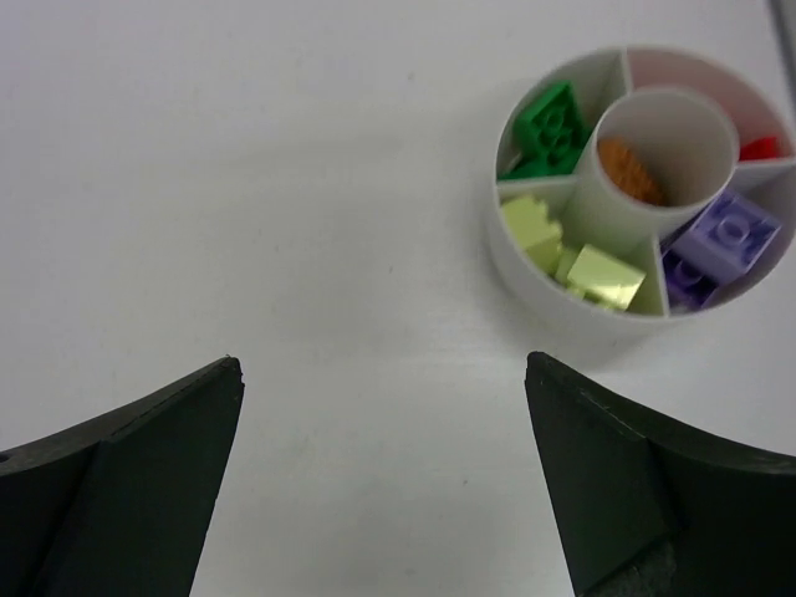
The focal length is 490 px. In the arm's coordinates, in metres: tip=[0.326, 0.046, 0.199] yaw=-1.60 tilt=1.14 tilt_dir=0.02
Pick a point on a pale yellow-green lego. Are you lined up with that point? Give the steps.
Pale yellow-green lego: pixel (535, 233)
Where the gripper would land, going straight down: (426, 403)
Gap right in the image ≈ 0.062 m
Gap up in the image ≈ 0.076 m
Image right, in the arm's axes = (cos(yaw), sin(yaw)) = (cos(-1.60), sin(-1.60)) = (-0.029, -1.000)
Image up, in the arm's axes = (-sin(yaw), cos(yaw)) = (1.000, -0.029)
Move = gap right · image right + gap up · image up = 0.062 · (-0.029, -1.000) + 0.076 · (1.000, -0.029) = (0.074, -0.064) m
Target = tip + move = (0.326, 0.046) + (0.074, -0.064) = (0.400, -0.018) m
Distance to move = √(0.074² + (-0.064)²) = 0.098 m
Lined up (within 0.02 m)? 0.098 ≥ 0.02, so no
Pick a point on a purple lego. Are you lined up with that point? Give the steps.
Purple lego: pixel (723, 243)
Where the gripper would land, going straight down: (426, 403)
Gap right in the image ≈ 0.145 m
Gap up in the image ≈ 0.062 m
Image right, in the arm's axes = (cos(yaw), sin(yaw)) = (cos(-1.60), sin(-1.60)) = (-0.029, -1.000)
Image up, in the arm's axes = (-sin(yaw), cos(yaw)) = (1.000, -0.029)
Move = gap right · image right + gap up · image up = 0.145 · (-0.029, -1.000) + 0.062 · (1.000, -0.029) = (0.058, -0.147) m
Target = tip + move = (0.326, 0.046) + (0.058, -0.147) = (0.384, -0.101) m
Distance to move = √(0.058² + (-0.147)²) = 0.158 m
Lined up (within 0.02 m)? 0.158 ≥ 0.02, so no
